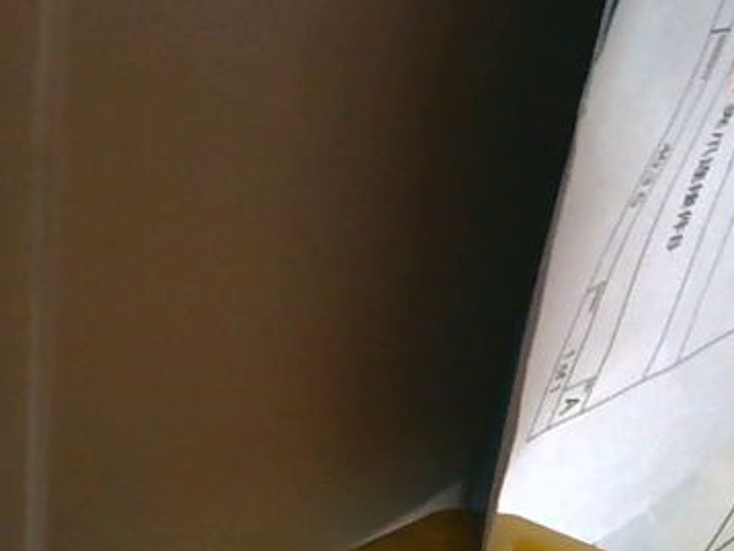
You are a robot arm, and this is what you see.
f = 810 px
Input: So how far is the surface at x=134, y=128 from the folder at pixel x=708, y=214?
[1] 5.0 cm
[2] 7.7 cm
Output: 2
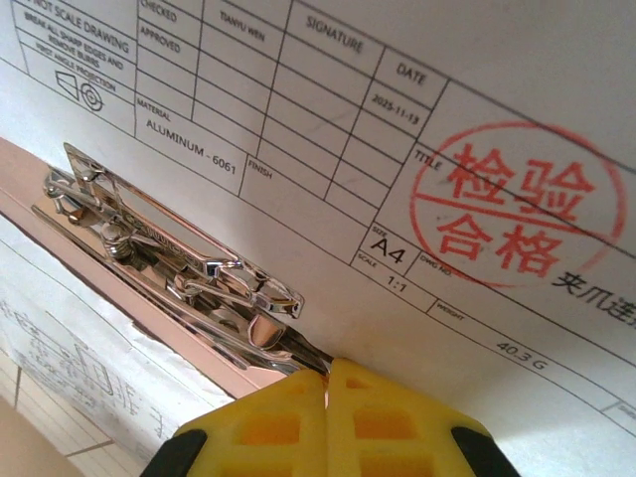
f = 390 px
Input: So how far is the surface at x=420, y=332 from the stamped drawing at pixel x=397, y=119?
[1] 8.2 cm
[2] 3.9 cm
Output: 2
